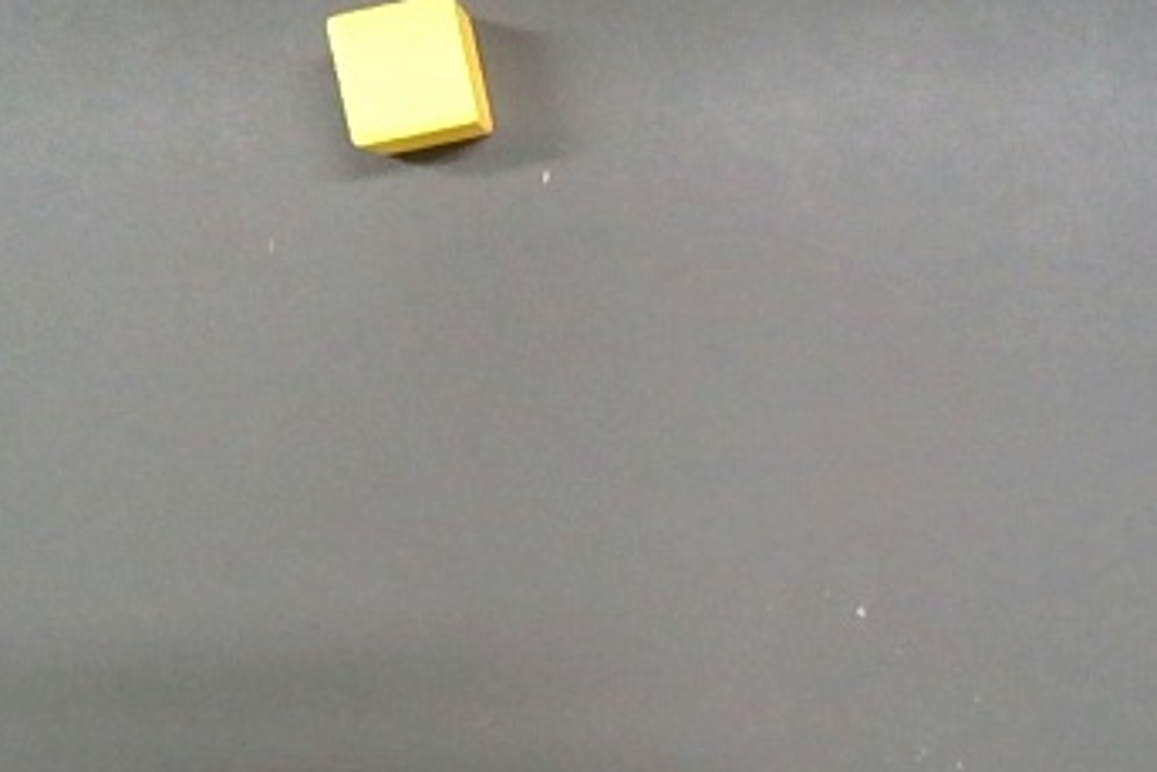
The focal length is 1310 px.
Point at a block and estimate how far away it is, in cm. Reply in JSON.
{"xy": [403, 55], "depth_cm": 50.2}
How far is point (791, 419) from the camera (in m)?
0.57
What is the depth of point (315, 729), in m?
0.59
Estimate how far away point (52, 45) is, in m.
0.55
